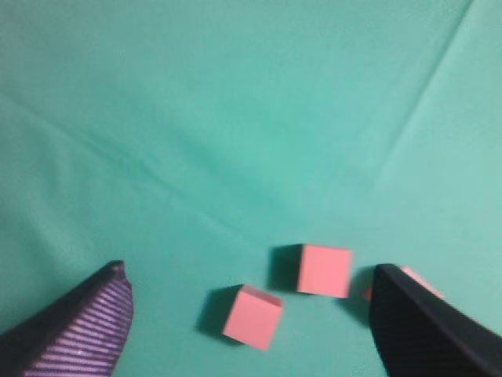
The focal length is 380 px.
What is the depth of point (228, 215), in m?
0.323
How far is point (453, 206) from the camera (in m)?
0.309
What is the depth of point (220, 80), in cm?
34.1
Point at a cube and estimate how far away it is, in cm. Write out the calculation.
Position in the image: (252, 323)
Edge pixels: (231, 308), (276, 326)
Span in pixels = √((276 - 231)² + (326 - 308)²) = 48 px
Actual span ≈ 3.4 cm
Depth = focal length · actual span / span in pixels = 380 · 3.4 / 48 = 26.9 cm
